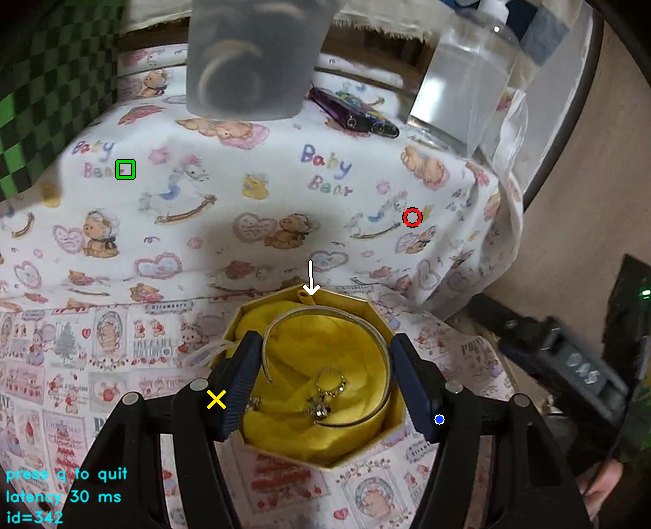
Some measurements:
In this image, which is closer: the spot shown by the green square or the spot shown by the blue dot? spot shown by the blue dot
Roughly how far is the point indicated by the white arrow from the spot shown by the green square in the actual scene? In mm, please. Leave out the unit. 148
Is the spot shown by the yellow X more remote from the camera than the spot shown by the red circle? no
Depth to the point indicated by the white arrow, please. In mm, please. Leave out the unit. 182
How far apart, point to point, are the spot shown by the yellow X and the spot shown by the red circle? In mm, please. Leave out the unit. 176
